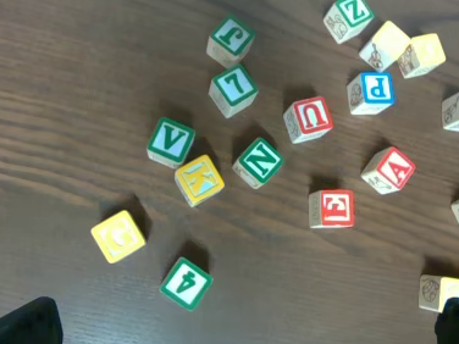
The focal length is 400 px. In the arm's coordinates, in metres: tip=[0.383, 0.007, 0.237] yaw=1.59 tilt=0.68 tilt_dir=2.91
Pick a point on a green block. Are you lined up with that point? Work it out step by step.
Green block: pixel (187, 283)
Spot straight below the gripper: (186, 280)
Gap right in the picture ≈ 0.001 m
Gap up in the picture ≈ -0.003 m
Picture right, in the arm's axes = (cos(yaw), sin(yaw)) = (cos(1.59), sin(1.59)) = (-0.019, 1.000)
Picture up, in the arm's axes = (-sin(yaw), cos(yaw)) = (-1.000, -0.019)
Move = gap right · picture right + gap up · picture up = 0.001 · (-0.019, 1.000) + (-0.003) · (-1.000, -0.019) = (0.003, 0.001) m
New position = tip + move = (0.383, 0.007) + (0.003, 0.001) = (0.386, 0.008) m
Length of the move = √(0.003² + 0.001²) = 0.003 m
Lined up (within 0.02 m)? 0.003 < 0.02, so yes
